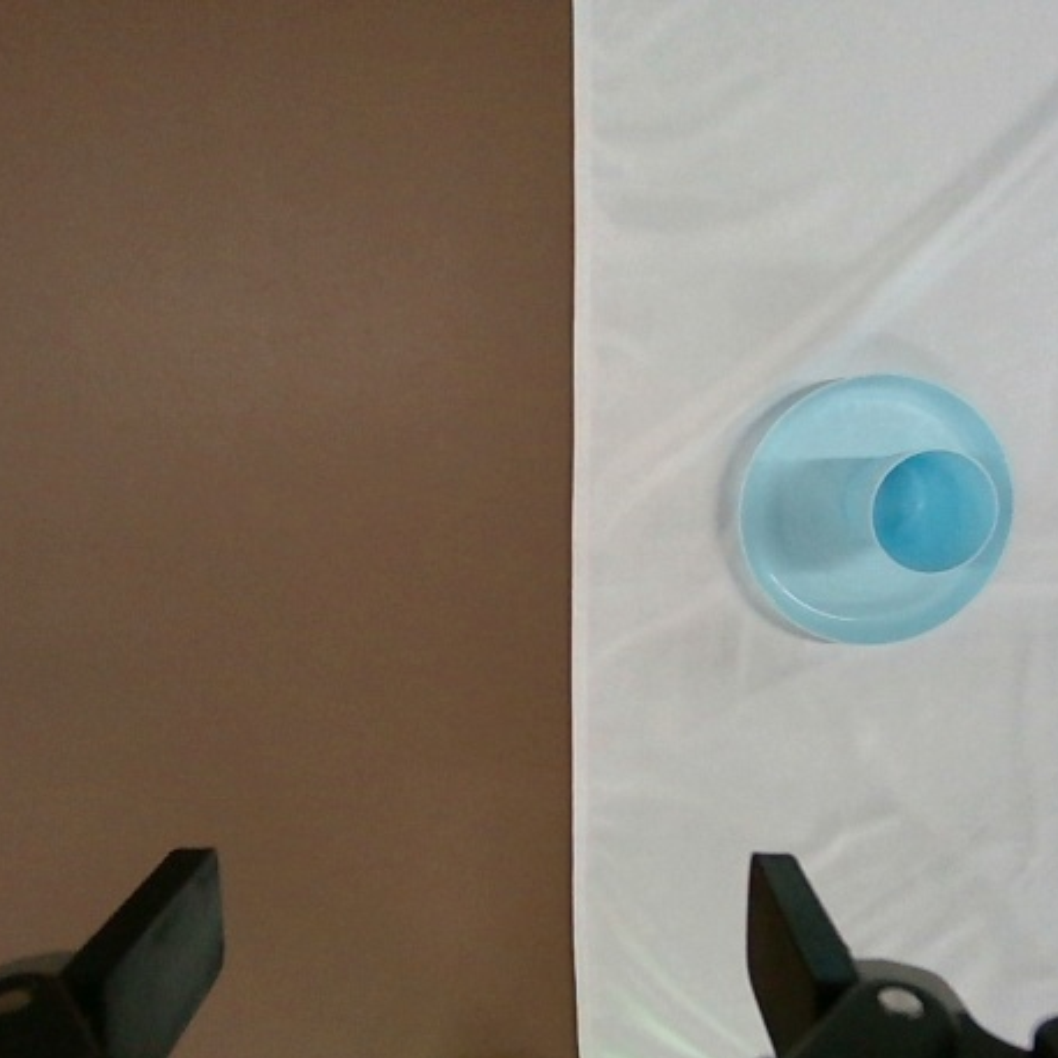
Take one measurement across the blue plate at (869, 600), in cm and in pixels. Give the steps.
Real size: about 18.4 cm
Edge pixels: (876, 376), (876, 642)
Apparent size = 642 - 376 = 266 px
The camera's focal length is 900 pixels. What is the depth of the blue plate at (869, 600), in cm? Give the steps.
Distance from the camera = focal length * real size / apparent size = 900 * 18.4 / 266 = 62.3 cm
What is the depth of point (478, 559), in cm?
63.4
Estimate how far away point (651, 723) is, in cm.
65.2
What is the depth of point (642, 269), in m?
0.59
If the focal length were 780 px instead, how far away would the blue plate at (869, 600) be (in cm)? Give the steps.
Distance from the camera = focal length * real size / apparent size = 780 * 18.4 / 266 = 54.0 cm
